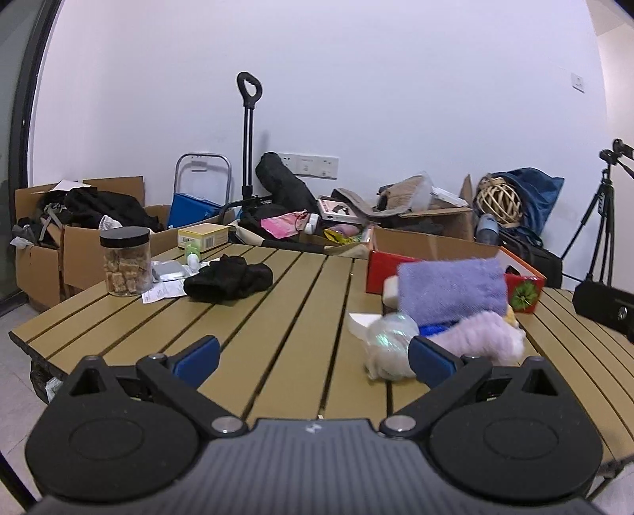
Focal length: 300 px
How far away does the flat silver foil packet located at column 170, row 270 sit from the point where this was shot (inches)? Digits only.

19.1

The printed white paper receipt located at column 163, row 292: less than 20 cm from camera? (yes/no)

No.

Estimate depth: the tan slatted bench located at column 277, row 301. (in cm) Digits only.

43.6

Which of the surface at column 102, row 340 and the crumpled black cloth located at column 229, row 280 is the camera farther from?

crumpled black cloth located at column 229, row 280

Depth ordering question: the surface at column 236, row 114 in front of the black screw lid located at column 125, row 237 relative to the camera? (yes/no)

No.

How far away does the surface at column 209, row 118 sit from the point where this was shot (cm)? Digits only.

119.2

